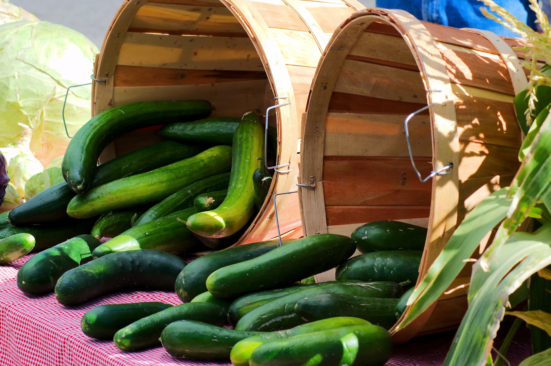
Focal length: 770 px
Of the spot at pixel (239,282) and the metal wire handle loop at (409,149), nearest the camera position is the metal wire handle loop at (409,149).
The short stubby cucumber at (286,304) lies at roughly 104.8 centimeters from the camera.
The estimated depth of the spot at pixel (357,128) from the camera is 130.2 centimeters.
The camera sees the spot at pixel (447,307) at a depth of 100.4 centimeters.
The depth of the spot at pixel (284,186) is 140.8 centimeters.
